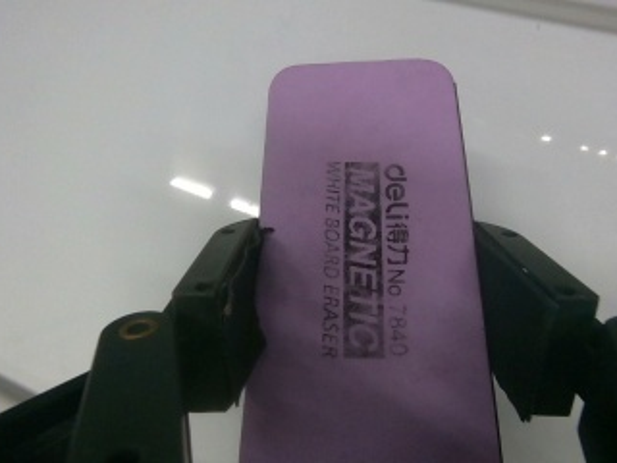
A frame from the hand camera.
[INFO] farther object (the spot at pixel x=10, y=33 | the purple eraser at x=367, y=280): the spot at pixel x=10, y=33
[INFO] the spot at pixel x=56, y=191 camera distance: 18.1 centimeters
[INFO] distance from camera to the spot at pixel x=24, y=249: 17.1 centimeters
[INFO] the spot at pixel x=330, y=388 distance from lens: 7.7 centimeters
[INFO] nearest to cam (the spot at pixel x=294, y=390|the spot at pixel x=103, y=101): the spot at pixel x=294, y=390
[INFO] range to the spot at pixel x=390, y=45: 19.9 centimeters
[INFO] measured distance the purple eraser at x=367, y=280 to the spot at pixel x=56, y=191: 15.6 centimeters
